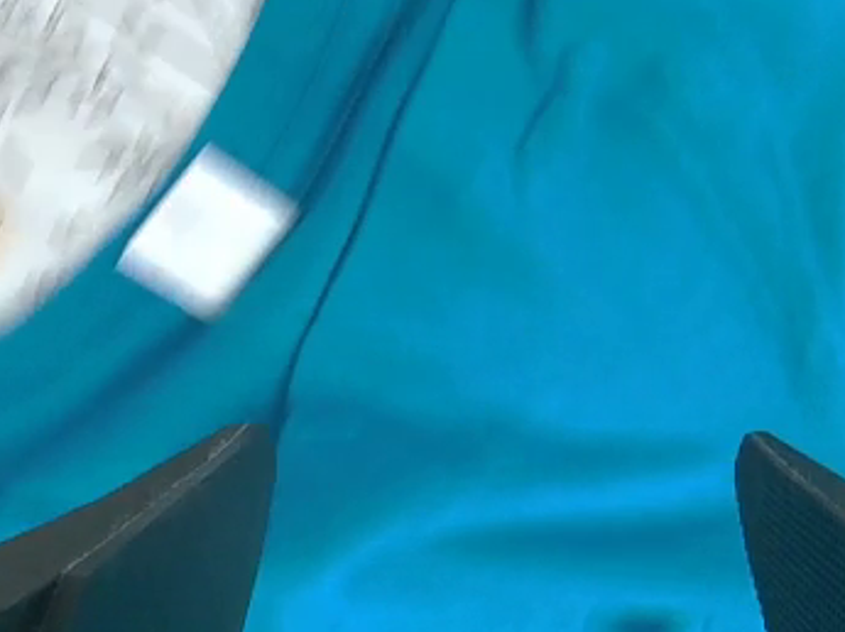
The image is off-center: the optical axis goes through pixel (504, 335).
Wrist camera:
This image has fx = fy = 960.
Tell me the coordinates of the white label in the camera's frame of reference, where the axes are x forward, y right, z up, in inches. Answer: [7.2, -2.2, 0.8]
